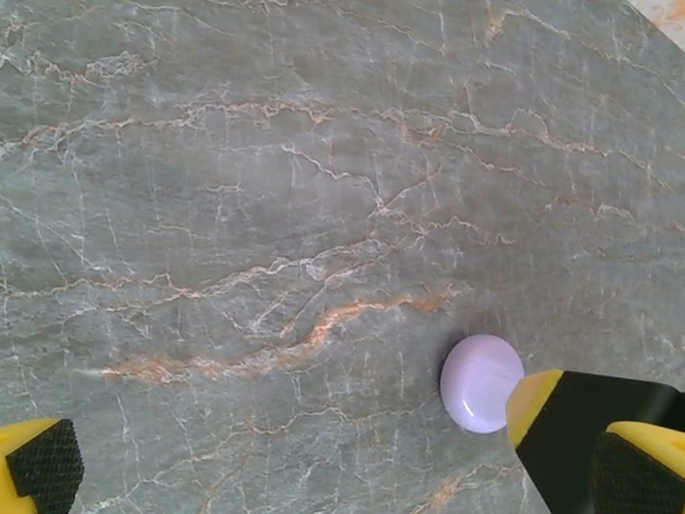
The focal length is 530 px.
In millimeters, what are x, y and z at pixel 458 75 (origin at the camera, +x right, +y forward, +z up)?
(63, 286, 99)

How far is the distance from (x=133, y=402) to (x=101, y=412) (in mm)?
12

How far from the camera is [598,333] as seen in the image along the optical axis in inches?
13.45

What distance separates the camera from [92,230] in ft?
0.631

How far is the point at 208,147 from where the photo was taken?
215 millimetres

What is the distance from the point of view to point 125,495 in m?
0.195

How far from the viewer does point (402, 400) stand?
26.1cm

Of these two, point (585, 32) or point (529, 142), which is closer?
point (529, 142)

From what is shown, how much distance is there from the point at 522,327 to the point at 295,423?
0.487 ft

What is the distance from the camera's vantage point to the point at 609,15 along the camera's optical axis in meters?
0.359

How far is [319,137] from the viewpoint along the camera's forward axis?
24.2cm

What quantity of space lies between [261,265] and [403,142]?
99 millimetres

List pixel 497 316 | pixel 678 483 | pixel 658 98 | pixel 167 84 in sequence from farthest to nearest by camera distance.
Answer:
pixel 658 98 → pixel 497 316 → pixel 167 84 → pixel 678 483

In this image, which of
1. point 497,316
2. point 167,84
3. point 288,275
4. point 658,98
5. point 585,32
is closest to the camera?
point 167,84

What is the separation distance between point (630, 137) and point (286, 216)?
0.270m

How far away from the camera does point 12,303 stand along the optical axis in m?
0.179

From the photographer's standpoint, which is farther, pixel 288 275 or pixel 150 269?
pixel 288 275

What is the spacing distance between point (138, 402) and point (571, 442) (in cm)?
16.0

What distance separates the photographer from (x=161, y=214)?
205mm

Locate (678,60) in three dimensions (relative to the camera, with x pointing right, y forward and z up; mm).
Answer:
(256, 402, 149)

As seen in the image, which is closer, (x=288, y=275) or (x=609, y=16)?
(x=288, y=275)

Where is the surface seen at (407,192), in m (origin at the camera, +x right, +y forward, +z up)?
(0.033, 0.266, 0.033)

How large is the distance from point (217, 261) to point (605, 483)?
163mm
